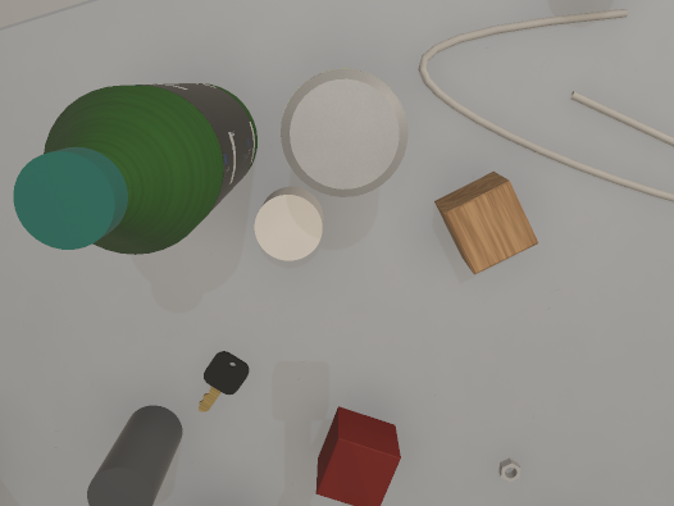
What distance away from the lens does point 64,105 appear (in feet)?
1.302

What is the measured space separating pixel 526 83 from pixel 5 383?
1.262 feet

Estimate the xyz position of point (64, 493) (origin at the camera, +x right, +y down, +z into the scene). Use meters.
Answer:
(-0.187, 0.165, 0.464)

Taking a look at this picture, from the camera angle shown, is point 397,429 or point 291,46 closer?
point 291,46

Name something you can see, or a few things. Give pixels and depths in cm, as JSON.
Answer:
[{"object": "can", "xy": [344, 132], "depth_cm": 26.9}, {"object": "cube", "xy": [486, 222], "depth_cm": 37.3}, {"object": "cylinder", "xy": [290, 223], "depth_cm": 38.6}, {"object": "bottle", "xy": [140, 167], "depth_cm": 22.5}, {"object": "key", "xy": [223, 378], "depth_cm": 43.9}]

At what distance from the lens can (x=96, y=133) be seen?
0.225 m

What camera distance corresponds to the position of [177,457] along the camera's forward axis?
1.500ft

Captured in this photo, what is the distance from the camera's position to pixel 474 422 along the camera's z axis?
451 mm

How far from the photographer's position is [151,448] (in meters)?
0.403

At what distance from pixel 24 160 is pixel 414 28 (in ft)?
0.816

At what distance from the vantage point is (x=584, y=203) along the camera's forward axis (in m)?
0.412

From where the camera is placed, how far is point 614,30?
0.385 m

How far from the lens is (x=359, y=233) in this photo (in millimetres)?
417

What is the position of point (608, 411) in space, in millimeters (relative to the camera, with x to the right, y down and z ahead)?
(184, 108, 449)

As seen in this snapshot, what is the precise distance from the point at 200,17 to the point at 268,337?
203mm

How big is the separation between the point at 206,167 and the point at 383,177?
2.86 inches
